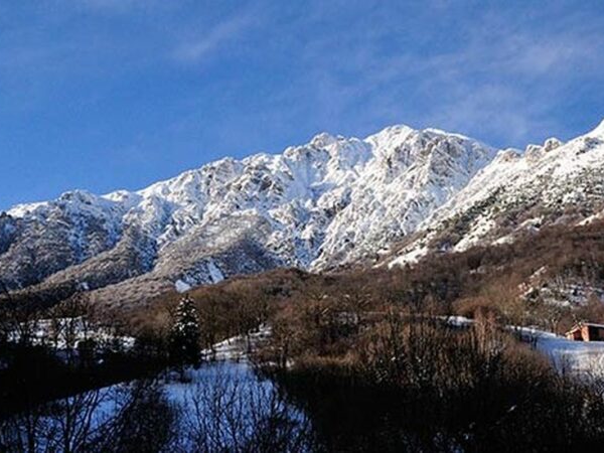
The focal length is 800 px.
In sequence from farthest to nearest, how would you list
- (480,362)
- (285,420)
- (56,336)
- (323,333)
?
1. (323,333)
2. (480,362)
3. (285,420)
4. (56,336)

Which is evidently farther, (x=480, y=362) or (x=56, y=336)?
(x=480, y=362)

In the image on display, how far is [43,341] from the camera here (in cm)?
1503

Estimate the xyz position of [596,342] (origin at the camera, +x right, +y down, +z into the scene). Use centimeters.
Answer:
(2826, 1116, 7660)

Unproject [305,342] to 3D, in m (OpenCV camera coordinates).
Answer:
(0.33, 10.59, 73.33)

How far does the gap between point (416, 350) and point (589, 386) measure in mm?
10929

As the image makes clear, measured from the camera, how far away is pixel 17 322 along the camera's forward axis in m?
13.4

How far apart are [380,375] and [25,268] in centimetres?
2579

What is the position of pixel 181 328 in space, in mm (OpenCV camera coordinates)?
(-9409, 8001, 63242)

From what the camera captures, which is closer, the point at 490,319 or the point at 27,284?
the point at 27,284

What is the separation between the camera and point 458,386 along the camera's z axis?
3597 cm

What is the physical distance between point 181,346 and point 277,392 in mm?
33885

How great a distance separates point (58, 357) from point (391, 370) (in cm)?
2602

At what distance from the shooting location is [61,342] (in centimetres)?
2348

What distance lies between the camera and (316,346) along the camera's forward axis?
236 feet

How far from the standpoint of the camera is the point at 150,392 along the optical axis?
19.9m

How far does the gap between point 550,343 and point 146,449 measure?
6061 centimetres

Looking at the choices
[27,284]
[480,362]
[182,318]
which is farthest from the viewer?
[182,318]

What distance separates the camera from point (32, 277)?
1414 cm

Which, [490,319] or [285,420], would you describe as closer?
[285,420]

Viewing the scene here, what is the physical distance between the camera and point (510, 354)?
50.6 m

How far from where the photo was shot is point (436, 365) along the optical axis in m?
38.8

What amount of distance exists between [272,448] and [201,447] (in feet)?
13.8
